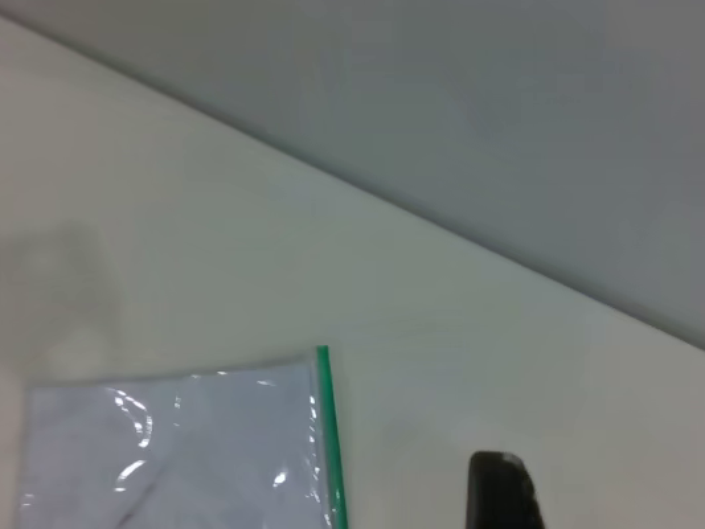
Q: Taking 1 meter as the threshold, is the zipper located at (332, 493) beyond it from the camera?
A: no
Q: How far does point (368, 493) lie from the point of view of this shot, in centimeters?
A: about 59.8 centimeters
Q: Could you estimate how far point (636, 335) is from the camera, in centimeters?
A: about 70.2 centimeters
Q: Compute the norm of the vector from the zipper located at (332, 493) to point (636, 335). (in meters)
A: about 0.303 meters
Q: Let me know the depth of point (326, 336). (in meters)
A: about 0.669 meters
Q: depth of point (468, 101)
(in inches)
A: about 23.5 inches
